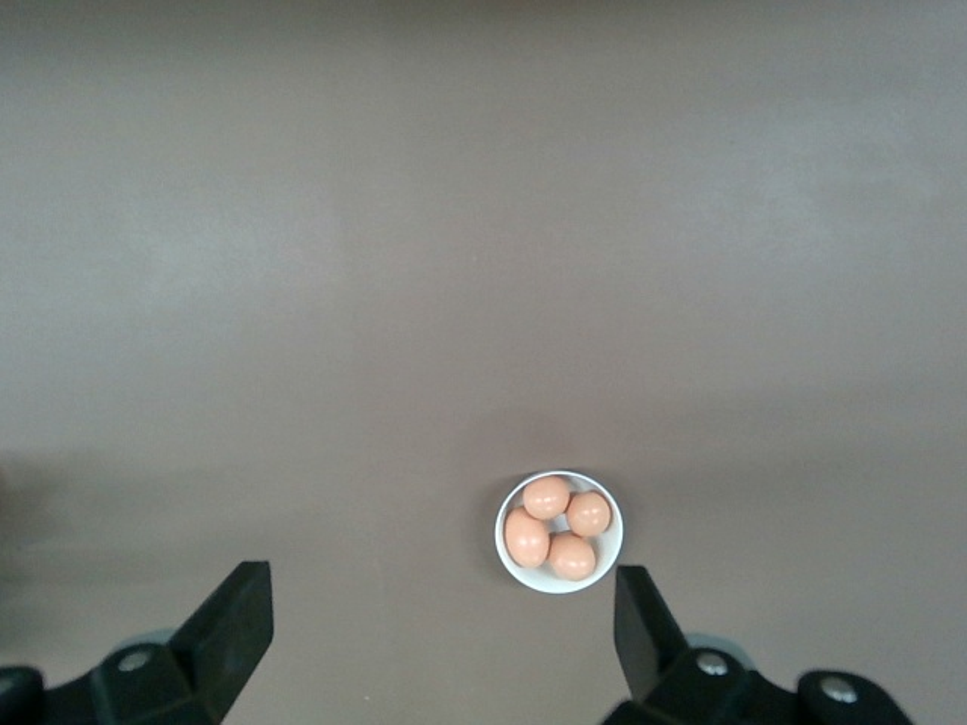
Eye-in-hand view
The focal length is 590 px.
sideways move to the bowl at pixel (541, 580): Right: 66 mm
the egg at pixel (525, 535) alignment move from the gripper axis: Right: 49 mm, then down: 142 mm
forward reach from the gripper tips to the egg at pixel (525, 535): 364 mm
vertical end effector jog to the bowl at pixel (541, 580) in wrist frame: Down: 188 mm
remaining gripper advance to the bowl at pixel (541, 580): 367 mm
